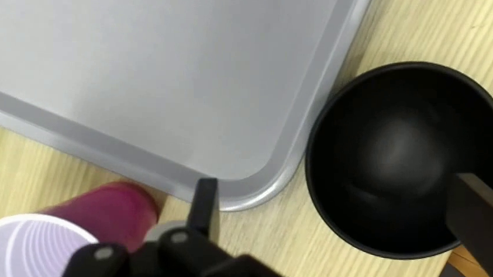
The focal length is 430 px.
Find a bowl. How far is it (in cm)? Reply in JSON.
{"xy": [405, 143], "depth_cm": 30.7}
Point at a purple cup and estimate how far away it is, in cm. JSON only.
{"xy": [116, 210], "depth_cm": 27.1}
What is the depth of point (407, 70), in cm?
24.9
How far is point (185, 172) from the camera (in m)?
0.323
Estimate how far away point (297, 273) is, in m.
0.340
